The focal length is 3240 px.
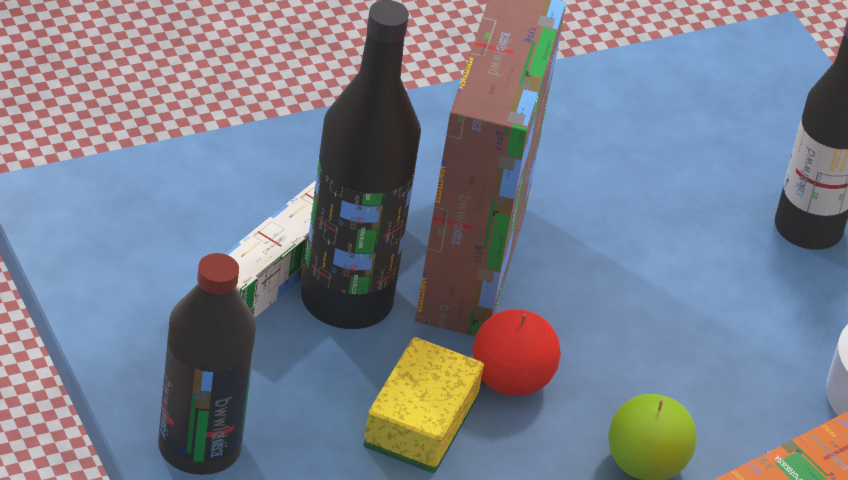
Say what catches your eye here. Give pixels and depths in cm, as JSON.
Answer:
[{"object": "sponge", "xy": [423, 405], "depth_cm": 250.6}]

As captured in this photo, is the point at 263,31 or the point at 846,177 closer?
the point at 846,177

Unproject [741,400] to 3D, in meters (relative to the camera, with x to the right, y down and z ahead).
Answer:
(0.255, 0.129, 2.609)

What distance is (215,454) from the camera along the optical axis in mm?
2469

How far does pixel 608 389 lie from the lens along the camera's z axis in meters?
2.600

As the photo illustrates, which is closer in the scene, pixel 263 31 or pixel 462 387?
pixel 462 387

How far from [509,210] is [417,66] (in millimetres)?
1369

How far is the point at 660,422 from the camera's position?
2494 millimetres

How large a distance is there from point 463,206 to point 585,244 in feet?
0.709

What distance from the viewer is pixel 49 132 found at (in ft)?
12.197

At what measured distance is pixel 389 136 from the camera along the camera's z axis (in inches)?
97.74

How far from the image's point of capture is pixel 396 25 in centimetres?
242.5

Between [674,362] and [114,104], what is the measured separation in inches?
50.86

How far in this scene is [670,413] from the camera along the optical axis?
8.207ft

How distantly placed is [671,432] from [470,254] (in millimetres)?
218

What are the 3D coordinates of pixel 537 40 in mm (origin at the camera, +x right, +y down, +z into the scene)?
(89, -157, 2547)

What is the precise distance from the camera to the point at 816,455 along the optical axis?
233.5cm
